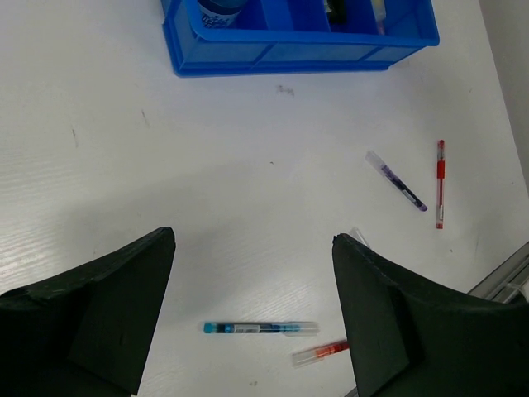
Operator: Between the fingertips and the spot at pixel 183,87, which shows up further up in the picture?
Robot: The spot at pixel 183,87 is further up in the picture.
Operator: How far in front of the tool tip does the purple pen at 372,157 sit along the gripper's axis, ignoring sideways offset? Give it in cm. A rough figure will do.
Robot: 26 cm or so.
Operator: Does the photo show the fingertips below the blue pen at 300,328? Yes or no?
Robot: No.
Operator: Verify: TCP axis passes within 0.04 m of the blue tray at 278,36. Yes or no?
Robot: yes
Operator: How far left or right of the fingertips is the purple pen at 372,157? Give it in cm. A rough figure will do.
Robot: Something like 16 cm to the right.
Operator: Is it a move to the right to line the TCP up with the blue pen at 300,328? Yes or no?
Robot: yes
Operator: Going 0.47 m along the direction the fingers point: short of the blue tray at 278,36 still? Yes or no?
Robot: no
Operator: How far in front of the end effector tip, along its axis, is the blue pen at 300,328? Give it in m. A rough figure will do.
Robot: Approximately 0.04 m.
